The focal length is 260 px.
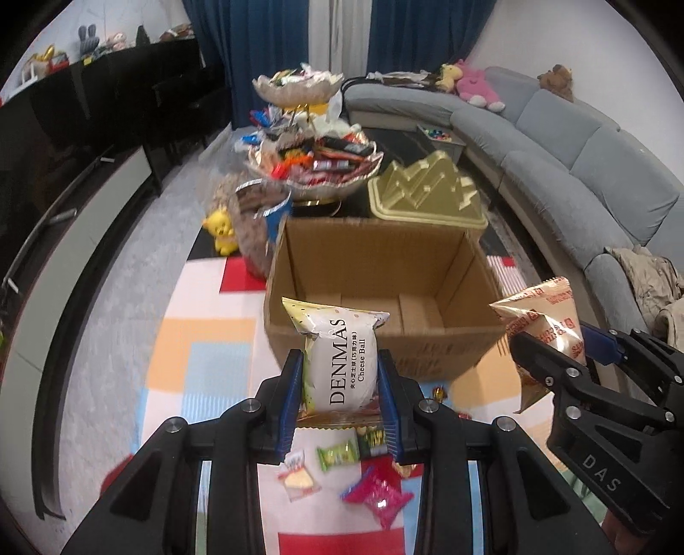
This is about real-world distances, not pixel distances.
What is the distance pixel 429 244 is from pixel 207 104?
6.695 feet

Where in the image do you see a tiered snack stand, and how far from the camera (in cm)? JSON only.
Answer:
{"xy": [313, 158], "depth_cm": 45.4}

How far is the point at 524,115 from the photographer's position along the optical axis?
1.280 meters

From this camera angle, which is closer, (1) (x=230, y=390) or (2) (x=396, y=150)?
(1) (x=230, y=390)

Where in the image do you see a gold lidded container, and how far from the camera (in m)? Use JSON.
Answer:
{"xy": [427, 192], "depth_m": 0.370}

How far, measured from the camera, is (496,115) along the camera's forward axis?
4.796 ft

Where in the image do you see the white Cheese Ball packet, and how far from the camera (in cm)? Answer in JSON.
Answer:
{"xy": [342, 367], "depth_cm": 9.9}

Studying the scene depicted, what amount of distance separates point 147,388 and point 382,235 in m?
0.409

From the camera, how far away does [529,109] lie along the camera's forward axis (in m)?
1.224

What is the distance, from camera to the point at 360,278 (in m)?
0.368

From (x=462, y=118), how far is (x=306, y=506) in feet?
6.408

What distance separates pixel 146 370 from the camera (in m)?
0.714

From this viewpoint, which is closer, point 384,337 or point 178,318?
point 384,337

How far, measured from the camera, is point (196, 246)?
483 mm

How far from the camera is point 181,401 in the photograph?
0.989 ft

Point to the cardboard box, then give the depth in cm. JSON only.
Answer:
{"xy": [384, 273], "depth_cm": 36.0}

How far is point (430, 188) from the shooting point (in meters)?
0.367

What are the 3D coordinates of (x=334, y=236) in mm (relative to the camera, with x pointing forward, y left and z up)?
(307, 6, 64)

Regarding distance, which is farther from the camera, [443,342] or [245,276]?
[245,276]

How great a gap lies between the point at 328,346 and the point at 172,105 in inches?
74.31

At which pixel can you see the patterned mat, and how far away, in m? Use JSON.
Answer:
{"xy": [204, 342], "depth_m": 0.362}

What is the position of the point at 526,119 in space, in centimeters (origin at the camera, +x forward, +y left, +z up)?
(127.0, -140.1, 127.6)
